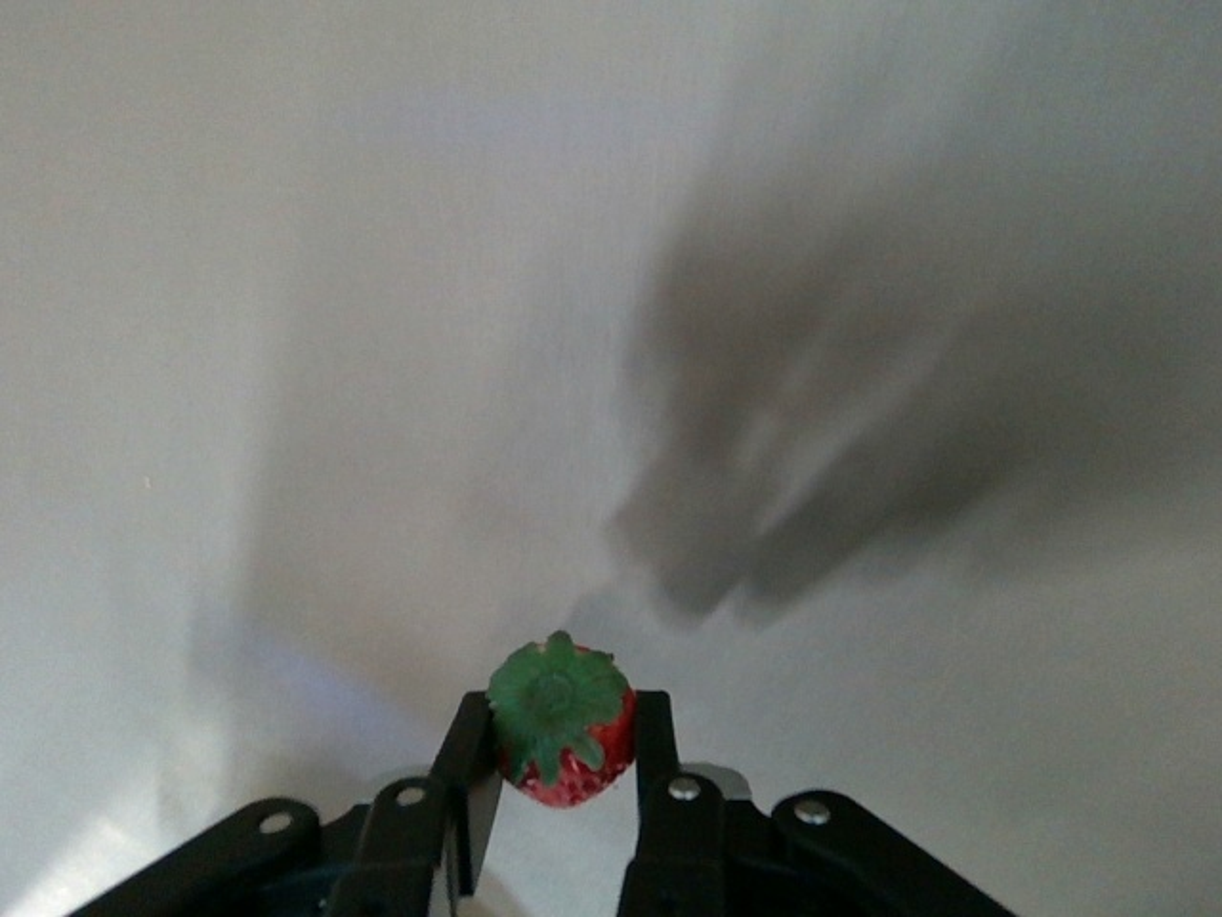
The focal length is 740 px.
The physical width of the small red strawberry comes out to 3 centimetres.
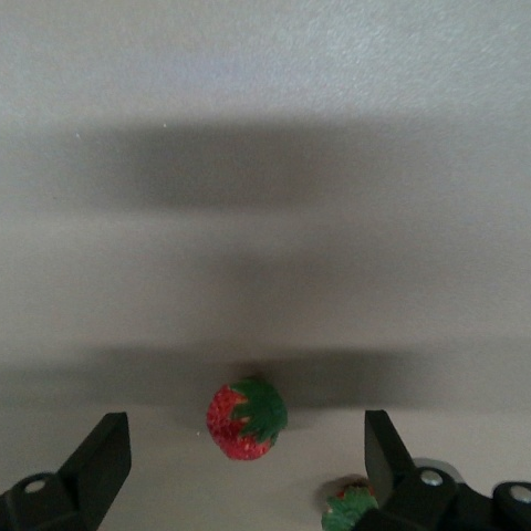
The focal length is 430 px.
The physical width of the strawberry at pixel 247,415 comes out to 3 centimetres.
